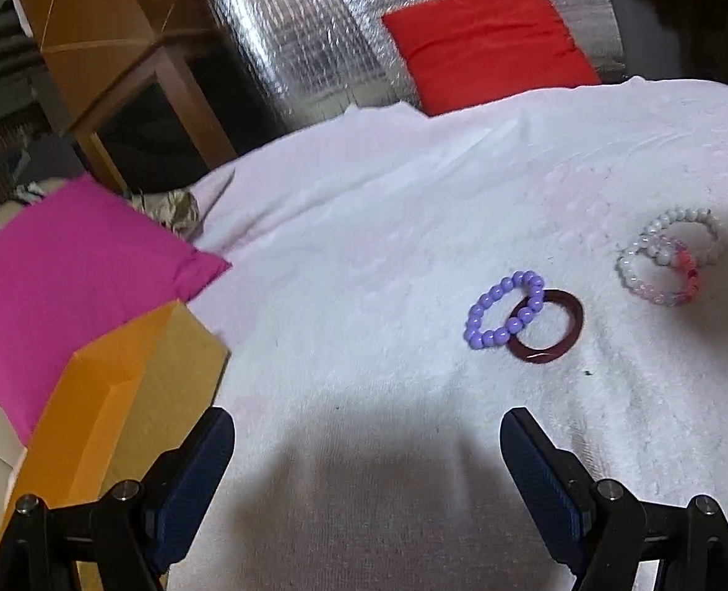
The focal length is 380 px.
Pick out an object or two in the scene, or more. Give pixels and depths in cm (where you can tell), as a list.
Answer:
- white embossed cloth (365, 232): 37.4 cm
- orange box (93, 424): 31.3 cm
- magenta cushion (56, 288): 37.1 cm
- red cushion (489, 40): 64.4 cm
- purple bead bracelet (473, 319)
- dark red bangle (576, 312)

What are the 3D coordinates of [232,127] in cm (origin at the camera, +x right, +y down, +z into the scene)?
(-33.3, -42.9, 85.9)

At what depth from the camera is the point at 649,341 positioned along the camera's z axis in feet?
0.503

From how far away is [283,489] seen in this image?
7.19 inches

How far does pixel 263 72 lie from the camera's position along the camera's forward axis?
88.1 cm

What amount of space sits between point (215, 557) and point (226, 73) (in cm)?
105.7

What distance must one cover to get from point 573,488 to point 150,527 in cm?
9.3

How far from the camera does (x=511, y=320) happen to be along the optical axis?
0.672ft

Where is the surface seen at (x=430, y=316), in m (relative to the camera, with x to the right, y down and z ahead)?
(0.043, 0.014, 0.244)

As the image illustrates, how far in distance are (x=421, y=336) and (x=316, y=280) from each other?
0.454 feet

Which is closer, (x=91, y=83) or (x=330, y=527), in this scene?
(x=330, y=527)

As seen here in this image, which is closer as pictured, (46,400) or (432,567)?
(432,567)

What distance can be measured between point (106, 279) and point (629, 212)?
56.0 cm

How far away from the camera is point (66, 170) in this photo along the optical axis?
3.053m

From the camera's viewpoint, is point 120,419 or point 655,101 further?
point 655,101

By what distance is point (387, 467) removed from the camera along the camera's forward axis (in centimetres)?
17.1

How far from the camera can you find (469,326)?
222 millimetres

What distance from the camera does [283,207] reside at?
0.551m
